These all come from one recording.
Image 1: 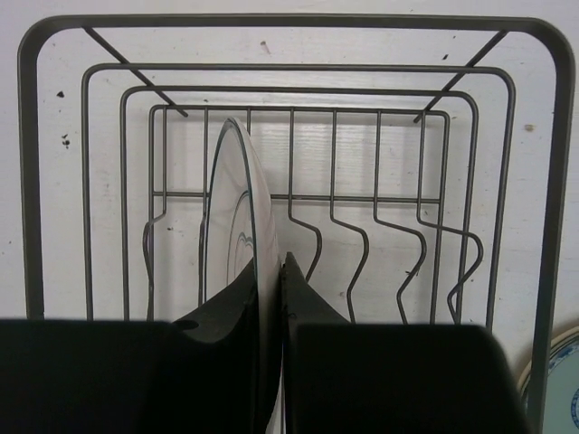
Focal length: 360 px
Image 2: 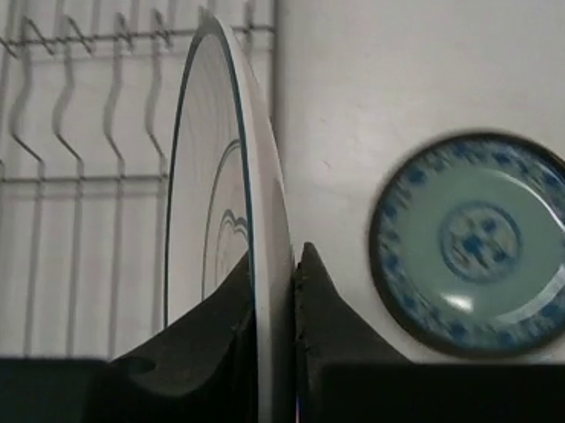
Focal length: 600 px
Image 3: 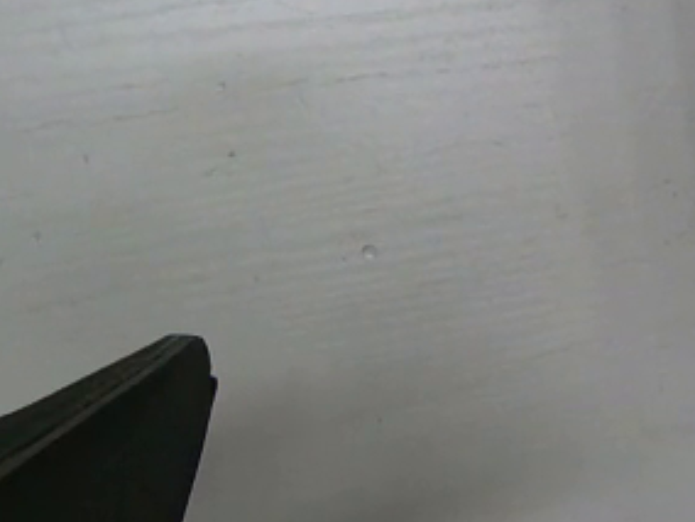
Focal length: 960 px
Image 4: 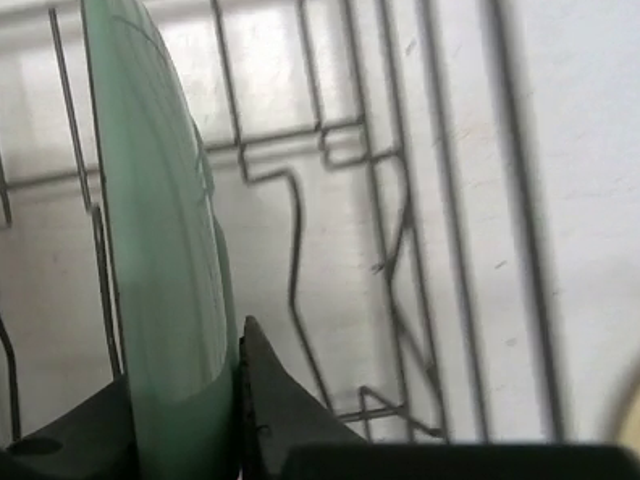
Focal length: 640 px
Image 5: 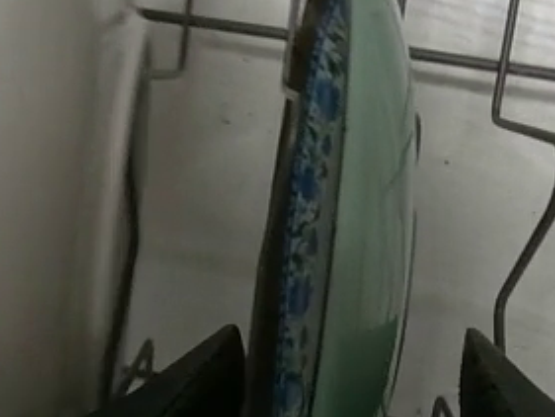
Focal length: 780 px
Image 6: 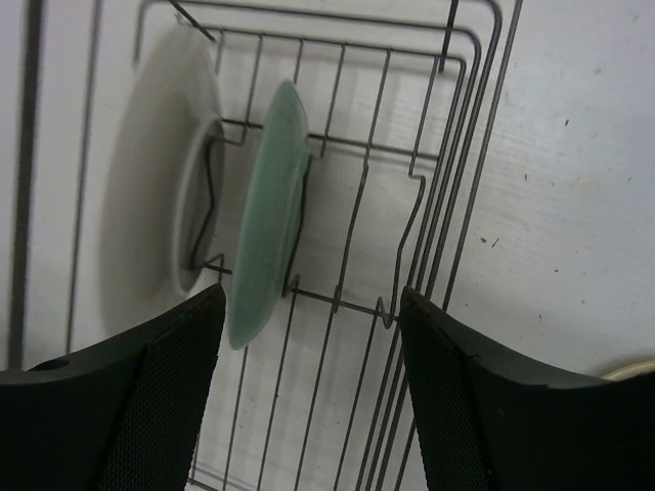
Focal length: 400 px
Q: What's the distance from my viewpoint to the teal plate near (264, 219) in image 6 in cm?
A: 18 cm.
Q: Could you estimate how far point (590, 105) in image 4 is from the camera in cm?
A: 27 cm.
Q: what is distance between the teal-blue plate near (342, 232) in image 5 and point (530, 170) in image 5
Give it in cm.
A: 13 cm.
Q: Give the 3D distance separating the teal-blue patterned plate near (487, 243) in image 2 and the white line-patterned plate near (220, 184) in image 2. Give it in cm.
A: 25 cm.
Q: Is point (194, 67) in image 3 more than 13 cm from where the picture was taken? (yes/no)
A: Yes.
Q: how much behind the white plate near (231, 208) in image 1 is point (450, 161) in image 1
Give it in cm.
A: 5 cm.
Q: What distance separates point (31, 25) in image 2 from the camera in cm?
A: 49 cm.
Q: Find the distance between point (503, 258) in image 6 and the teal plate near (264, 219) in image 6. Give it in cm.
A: 17 cm.
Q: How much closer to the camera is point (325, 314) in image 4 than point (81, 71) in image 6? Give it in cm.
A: 8 cm.
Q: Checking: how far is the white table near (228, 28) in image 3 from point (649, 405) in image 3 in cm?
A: 16 cm.
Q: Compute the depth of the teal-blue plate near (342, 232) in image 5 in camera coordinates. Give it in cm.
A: 12 cm.
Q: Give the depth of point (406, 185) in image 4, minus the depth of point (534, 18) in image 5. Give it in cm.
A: 4 cm.
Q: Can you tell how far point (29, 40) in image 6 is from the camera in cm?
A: 36 cm.
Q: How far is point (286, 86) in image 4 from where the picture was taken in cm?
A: 26 cm.
